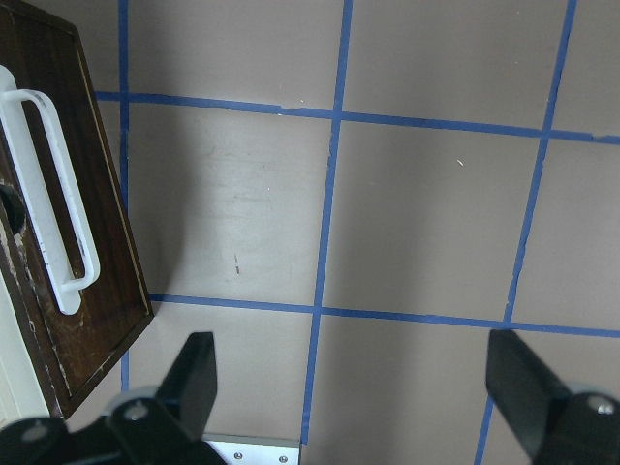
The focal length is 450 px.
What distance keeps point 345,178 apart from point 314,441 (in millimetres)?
351

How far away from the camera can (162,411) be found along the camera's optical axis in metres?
0.10

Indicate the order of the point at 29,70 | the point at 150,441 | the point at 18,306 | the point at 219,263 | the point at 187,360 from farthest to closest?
1. the point at 219,263
2. the point at 29,70
3. the point at 18,306
4. the point at 187,360
5. the point at 150,441

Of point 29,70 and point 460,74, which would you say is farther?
point 460,74

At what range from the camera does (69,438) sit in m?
0.10

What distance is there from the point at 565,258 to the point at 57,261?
0.55 metres

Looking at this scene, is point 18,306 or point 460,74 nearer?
point 18,306

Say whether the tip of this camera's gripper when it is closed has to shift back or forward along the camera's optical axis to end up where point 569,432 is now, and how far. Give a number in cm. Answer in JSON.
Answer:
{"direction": "back", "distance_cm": 6.8}

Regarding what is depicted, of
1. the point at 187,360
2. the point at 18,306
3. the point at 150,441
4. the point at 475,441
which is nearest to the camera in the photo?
the point at 150,441

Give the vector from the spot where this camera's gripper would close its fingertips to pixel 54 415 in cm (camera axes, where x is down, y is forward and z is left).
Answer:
(10.8, 20.0, 22.1)

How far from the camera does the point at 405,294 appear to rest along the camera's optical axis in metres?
0.56

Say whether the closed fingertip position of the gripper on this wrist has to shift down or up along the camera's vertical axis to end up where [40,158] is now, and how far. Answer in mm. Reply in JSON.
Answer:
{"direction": "up", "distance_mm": 100}

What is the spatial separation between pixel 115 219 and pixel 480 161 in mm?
415

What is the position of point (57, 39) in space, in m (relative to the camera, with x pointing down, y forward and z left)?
(-0.188, 0.442, 0.255)

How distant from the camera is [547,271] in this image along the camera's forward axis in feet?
1.82

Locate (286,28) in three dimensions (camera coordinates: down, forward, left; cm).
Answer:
(-21.7, 48.5, 3.4)

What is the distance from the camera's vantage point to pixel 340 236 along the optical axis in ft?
1.77

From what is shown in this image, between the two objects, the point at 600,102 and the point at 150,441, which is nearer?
the point at 150,441

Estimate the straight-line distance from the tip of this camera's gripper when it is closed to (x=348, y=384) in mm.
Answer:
455

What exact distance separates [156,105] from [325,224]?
23.1cm

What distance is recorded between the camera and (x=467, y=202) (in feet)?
1.75

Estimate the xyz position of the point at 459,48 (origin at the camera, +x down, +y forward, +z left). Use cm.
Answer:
(-19.8, 49.2, -15.4)

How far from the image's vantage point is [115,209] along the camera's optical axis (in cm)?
50.3

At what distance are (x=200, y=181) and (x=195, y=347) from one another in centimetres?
41.1

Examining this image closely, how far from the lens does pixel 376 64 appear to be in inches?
19.46

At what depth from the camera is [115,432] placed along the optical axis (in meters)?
0.09

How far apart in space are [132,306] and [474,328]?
411 mm
